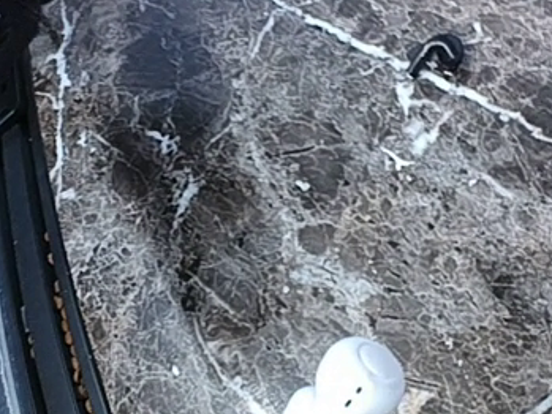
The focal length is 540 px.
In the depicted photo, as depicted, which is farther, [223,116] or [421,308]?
[223,116]

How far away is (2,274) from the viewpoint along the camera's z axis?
31.5cm

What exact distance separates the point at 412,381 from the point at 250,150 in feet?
0.465

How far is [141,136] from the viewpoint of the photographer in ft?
1.042

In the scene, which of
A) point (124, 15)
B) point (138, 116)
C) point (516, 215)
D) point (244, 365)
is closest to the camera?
point (516, 215)

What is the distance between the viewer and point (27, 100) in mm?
396

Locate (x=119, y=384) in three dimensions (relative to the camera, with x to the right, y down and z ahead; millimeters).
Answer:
(-76, 86, 247)

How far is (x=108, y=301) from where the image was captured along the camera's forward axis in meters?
0.272

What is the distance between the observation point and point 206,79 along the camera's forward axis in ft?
1.041

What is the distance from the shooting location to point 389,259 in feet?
0.725

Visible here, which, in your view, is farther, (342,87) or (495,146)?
(342,87)

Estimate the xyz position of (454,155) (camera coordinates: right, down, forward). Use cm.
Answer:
(7.9, -2.2, 23.0)

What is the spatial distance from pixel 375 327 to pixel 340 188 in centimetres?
6.8

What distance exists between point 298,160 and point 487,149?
0.091 meters

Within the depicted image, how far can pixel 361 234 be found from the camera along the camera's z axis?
0.232 meters

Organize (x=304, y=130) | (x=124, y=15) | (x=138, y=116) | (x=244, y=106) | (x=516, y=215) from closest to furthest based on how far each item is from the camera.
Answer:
1. (x=516, y=215)
2. (x=304, y=130)
3. (x=244, y=106)
4. (x=138, y=116)
5. (x=124, y=15)

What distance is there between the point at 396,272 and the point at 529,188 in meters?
0.066

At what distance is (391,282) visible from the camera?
0.710 feet

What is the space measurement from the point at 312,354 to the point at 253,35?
196 millimetres

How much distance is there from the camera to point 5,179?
0.363 m

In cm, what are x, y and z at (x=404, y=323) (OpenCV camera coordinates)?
(5.0, 4.6, 20.7)

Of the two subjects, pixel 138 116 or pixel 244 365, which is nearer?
pixel 244 365

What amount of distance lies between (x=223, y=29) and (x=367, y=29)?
0.099 m
